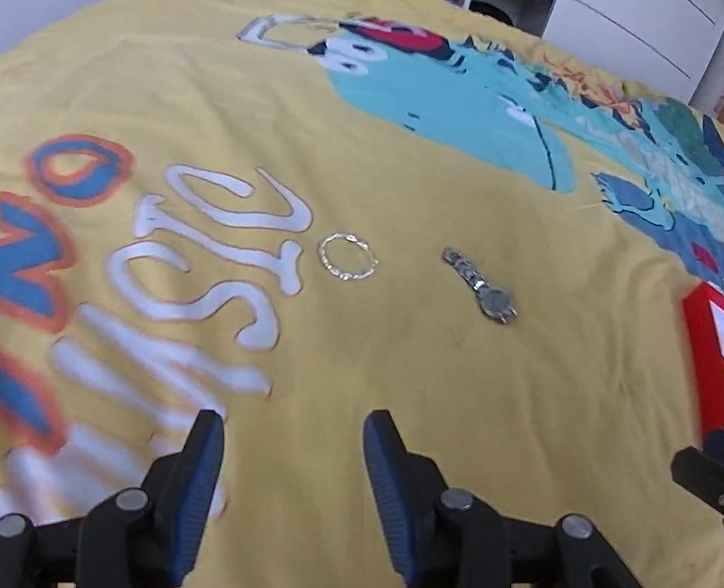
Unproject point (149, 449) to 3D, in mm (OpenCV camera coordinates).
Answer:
(-93, 70, 159)

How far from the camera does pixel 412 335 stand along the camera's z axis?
0.250 m

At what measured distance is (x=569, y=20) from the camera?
1119 millimetres

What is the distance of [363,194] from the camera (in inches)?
12.48

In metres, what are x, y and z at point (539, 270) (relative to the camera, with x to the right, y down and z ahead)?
(0.145, -0.020, 0.317)

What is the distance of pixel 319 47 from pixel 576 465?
551 millimetres

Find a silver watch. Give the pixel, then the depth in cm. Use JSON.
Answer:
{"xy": [480, 286], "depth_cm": 29.2}

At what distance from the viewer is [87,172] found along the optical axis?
25.6 centimetres

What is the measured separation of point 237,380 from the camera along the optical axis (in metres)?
0.197

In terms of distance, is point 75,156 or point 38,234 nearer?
point 38,234

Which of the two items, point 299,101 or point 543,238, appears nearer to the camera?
point 543,238

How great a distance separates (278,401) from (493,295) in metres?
0.171

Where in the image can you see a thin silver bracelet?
[346,257]

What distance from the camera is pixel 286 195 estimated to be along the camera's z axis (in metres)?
0.290

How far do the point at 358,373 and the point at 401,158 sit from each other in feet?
0.701

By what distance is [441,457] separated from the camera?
0.206 meters

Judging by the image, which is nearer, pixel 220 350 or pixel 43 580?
pixel 43 580

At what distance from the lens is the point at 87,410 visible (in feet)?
0.517

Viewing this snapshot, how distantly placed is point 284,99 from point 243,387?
0.985ft
